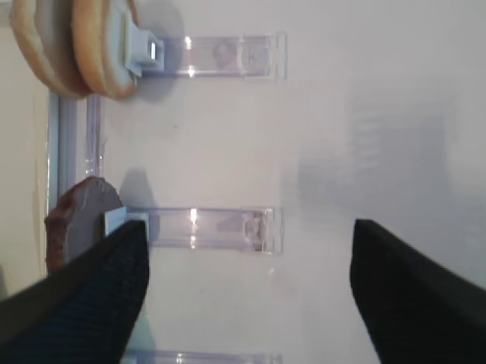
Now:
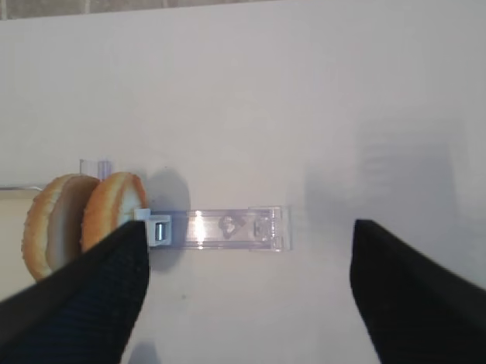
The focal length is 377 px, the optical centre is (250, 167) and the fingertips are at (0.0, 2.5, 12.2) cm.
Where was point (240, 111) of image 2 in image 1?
out of view
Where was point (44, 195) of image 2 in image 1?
out of view
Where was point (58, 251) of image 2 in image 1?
[48, 22]
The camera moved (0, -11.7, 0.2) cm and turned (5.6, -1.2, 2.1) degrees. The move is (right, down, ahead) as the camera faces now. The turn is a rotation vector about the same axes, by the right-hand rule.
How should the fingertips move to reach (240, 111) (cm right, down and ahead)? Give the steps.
Match in image 1: out of view, so can't triangulate
Depth ≈ 34.0 cm
Right of the camera = (x − centre x) × depth ÷ focal length = (240 − 250) × 34.0 ÷ 377 = -0.9 cm
Down from the camera = (y − centre y) × depth ÷ focal length = (111 − 167) × 34.0 ÷ 377 = -5.1 cm
From the fingertips = (right, down, depth) − fingertips = (-0.9, -5.1, 34.0) − (0.0, 2.5, 12.2) = (-0.9, -7.6, 21.8) cm
If I closed now, would that point be between the fingertips? no
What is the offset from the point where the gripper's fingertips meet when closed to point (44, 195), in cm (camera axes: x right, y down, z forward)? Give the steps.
Match in image 1: out of view, so can't triangulate
Depth ≈ 25.4 cm
Right of the camera ≈ -13.7 cm
Down from the camera ≈ 1.9 cm
From the fingertips = (right, down, depth) − fingertips = (-13.7, 1.9, 25.4) − (0.0, 2.5, 12.2) = (-13.7, -0.6, 13.2) cm
If I closed now, would that point be between the fingertips? no
